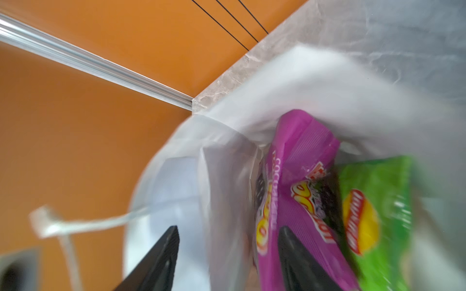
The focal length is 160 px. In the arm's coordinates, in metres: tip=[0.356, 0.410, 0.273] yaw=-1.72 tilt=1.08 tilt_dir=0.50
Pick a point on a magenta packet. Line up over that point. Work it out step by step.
Magenta packet: pixel (298, 160)
Where the gripper would land: (347, 210)
Error right in the image ≈ 0.023 m (measured in the arm's xy plane; from this camera angle, the point appears left of the landing spot)
Error up in the image ≈ 0.045 m
Image right, in the arm's axes = (cos(yaw), sin(yaw)) = (cos(-1.72), sin(-1.72)) = (-0.149, -0.989)
Image up, in the arm's axes = (-sin(yaw), cos(yaw)) = (0.989, -0.149)
Move = error right * image right + error up * image up = 0.023 * (-0.149, -0.989) + 0.045 * (0.989, -0.149) = (0.041, -0.029) m
Target = tip + move = (0.356, 0.410) + (0.041, -0.029) = (0.397, 0.381) m
Distance to move = sqrt(0.041^2 + (-0.029)^2) = 0.050 m
Lined up before moving (within 0.02 m)? 0.050 >= 0.02, so no
